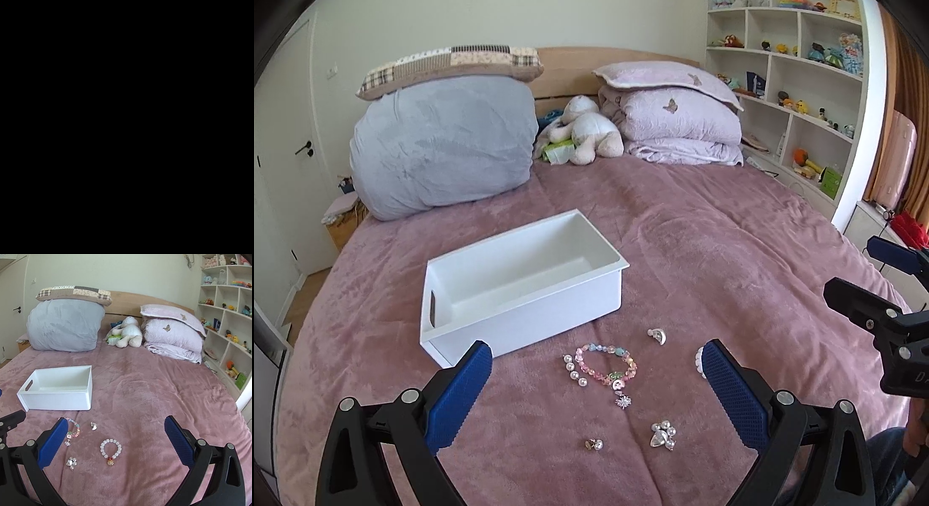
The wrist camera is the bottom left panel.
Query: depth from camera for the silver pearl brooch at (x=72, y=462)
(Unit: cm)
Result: about 24.4 cm
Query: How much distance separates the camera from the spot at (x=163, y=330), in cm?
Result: about 84.1 cm
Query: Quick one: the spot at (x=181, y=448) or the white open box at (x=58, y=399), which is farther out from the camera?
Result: the white open box at (x=58, y=399)
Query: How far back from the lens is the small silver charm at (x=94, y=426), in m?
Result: about 0.345 m
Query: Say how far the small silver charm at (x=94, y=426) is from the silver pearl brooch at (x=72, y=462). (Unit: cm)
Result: about 13.8 cm
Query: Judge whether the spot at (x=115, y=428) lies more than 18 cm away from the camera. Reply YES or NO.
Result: YES
